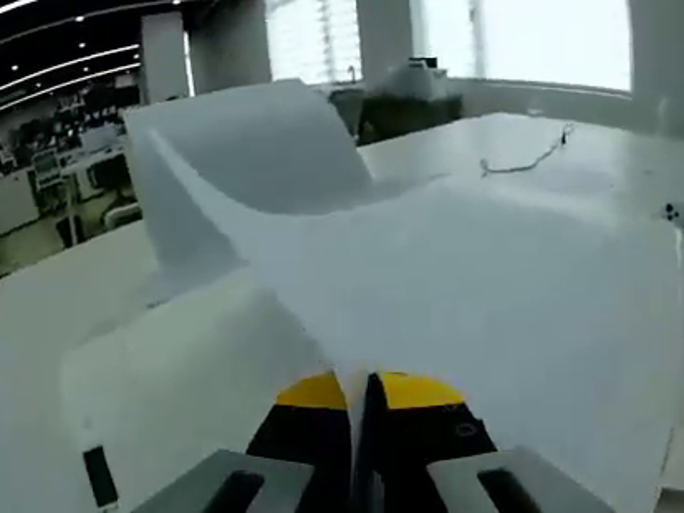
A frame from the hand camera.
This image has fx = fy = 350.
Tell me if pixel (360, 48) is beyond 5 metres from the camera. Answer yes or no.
no
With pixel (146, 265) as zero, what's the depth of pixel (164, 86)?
around 3.7 metres
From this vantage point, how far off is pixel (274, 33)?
around 3.8 metres
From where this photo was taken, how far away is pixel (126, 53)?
around 4.3 metres
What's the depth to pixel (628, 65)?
around 1.4 metres
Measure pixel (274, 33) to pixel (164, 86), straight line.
around 1.9 metres
